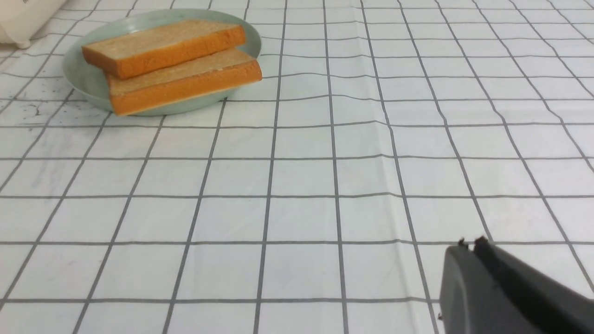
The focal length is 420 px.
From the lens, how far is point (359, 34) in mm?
477

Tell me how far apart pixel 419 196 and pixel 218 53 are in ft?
0.688

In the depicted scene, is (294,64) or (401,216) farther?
(294,64)

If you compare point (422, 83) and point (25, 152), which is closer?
point (25, 152)

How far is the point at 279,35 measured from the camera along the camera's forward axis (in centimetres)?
47.7

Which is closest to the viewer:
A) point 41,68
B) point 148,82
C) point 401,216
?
point 401,216

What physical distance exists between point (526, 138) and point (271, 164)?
20.6cm

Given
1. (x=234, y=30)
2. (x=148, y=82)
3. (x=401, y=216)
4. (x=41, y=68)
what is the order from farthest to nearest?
(x=41, y=68) → (x=234, y=30) → (x=148, y=82) → (x=401, y=216)

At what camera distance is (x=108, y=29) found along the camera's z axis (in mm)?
453

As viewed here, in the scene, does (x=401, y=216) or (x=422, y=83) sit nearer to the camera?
(x=401, y=216)

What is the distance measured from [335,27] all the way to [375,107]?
0.537ft

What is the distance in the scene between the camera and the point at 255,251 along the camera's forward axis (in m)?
0.262

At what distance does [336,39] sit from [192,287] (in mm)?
326

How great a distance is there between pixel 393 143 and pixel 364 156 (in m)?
0.029

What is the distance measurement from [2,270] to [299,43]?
0.340 m

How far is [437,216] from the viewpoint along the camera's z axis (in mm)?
282

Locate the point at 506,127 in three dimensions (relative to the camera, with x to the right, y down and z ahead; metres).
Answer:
(0.166, -0.039, 0.351)

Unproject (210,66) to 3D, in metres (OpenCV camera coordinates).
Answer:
(-0.077, -0.087, 0.340)

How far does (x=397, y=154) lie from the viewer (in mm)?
328

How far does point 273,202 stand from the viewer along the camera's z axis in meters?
0.292

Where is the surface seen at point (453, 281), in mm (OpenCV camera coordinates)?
(32, 24, 93)

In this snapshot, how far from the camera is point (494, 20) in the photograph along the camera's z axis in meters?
0.497

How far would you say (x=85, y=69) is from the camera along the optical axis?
0.408 metres
